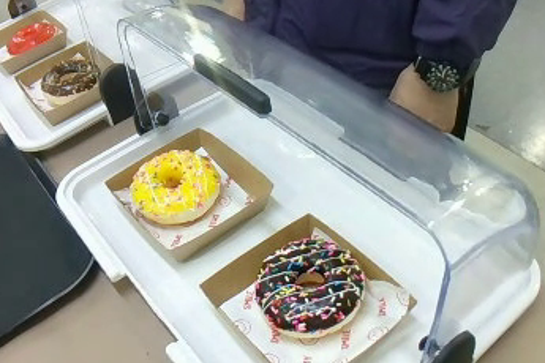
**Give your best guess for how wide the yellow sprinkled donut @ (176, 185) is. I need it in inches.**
Maybe 3.6 in.

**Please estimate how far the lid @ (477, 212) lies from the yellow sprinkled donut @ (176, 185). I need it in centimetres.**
33.1 cm

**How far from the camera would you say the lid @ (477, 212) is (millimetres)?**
Its depth is about 334 mm.

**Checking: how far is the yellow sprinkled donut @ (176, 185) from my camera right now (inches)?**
22.9 in from the camera.

